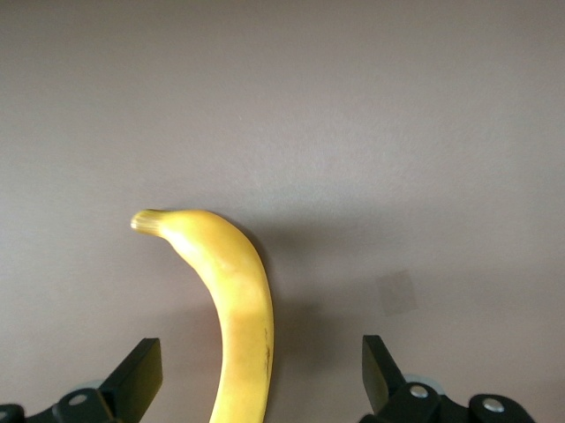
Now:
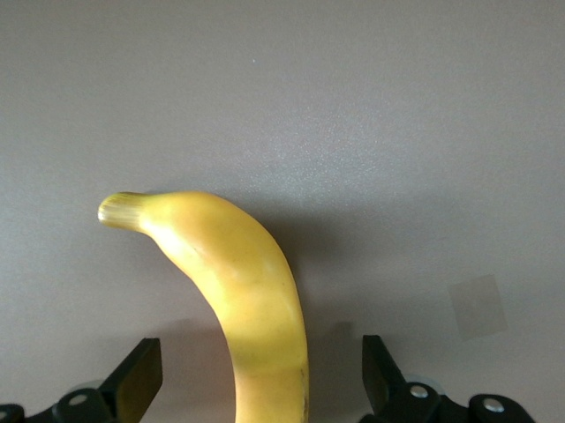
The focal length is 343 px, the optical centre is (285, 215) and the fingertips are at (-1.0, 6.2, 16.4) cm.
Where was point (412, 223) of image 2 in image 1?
[351, 233]
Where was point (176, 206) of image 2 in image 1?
[185, 220]
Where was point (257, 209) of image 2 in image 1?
[241, 221]
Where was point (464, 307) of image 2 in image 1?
[387, 293]
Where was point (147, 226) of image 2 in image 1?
[165, 233]
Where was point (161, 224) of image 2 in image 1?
[174, 232]
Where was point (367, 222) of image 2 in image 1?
[319, 231]
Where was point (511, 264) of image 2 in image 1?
[420, 263]
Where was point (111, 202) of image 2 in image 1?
[141, 216]
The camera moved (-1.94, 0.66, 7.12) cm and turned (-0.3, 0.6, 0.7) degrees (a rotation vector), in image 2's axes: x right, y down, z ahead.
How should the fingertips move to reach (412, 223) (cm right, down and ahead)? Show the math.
In image 1: (351, 233)
Lens distortion: small
Without the rotation = (351, 233) rotated by (0.3, -0.6, -0.7) degrees = (347, 230)
Shift in x = 347 - 412 = -65 px
Pixels from centre = 347 - 285 = 62 px
Depth = (focal length * move right - pixels from centre * move ahead) / shift = (343 * (-1.94) - 62 * 7.12) / (-65) = (-665.42 - 441.44) / (-65) = -1106.86 / (-65) = 17.0 cm
Right of the camera = (x - centre x) * depth / focal length = (412 - 285) * 17.0 / 343 = 6.3 cm
Down from the camera = (y - centre y) * depth / focal length = (223 - 215) * 17.0 / 343 = 0.4 cm
From the fingertips = (right, down, depth) - fingertips = (6.3, 0.4, 17.0) - (-1.0, 6.2, 16.4) = (7.3, -5.8, 0.6) cm
Between the fingers? no
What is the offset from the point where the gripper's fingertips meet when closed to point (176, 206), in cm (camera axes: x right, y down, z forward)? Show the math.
In image 1: (185, 220)
Lens distortion: small
Without the rotation = (185, 220) rotated by (0.3, -0.6, -0.7) degrees = (181, 219)
Shift in y = 219 - 206 = 13 px
Pixels from centre = 219 - 215 = 4 px
Depth = (focal length * move down - pixels from centre * move ahead) / shift = (343 * 0.66 - 4 * 7.12) / 13 = (226.38 - 28.48) / 13 = 197.9 / 13 = 15.2 cm
Right of the camera = (x - centre x) * depth / focal length = (176 - 285) * 15.2 / 343 = -4.8 cm
Down from the camera = (y - centre y) * depth / focal length = (206 - 215) * 15.2 / 343 = -0.4 cm
From the fingertips = (right, down, depth) - fingertips = (-4.8, -0.4, 15.2) - (-1.0, 6.2, 16.4) = (-3.8, -6.6, -1.2) cm
Between the fingers? no
